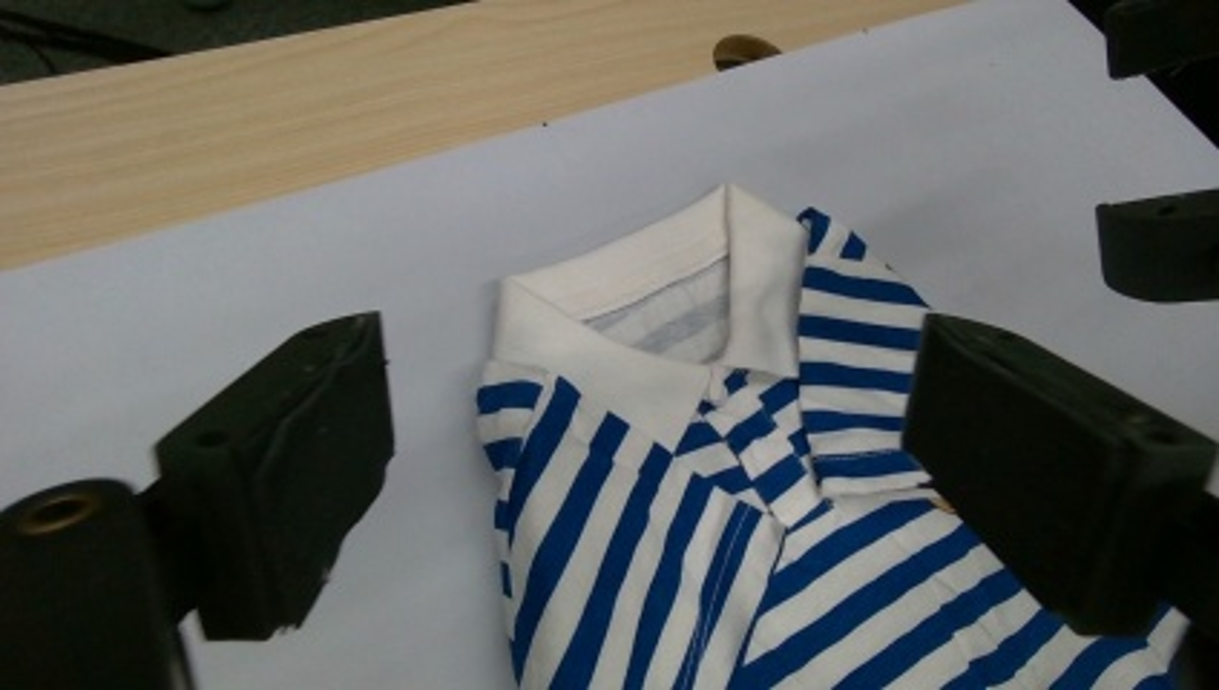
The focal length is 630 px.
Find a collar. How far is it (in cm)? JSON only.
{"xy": [648, 386], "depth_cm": 21.9}
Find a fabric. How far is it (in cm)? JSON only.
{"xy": [734, 553], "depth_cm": 20.3}
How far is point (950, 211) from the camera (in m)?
0.302
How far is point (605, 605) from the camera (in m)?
0.174
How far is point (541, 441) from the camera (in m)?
0.187
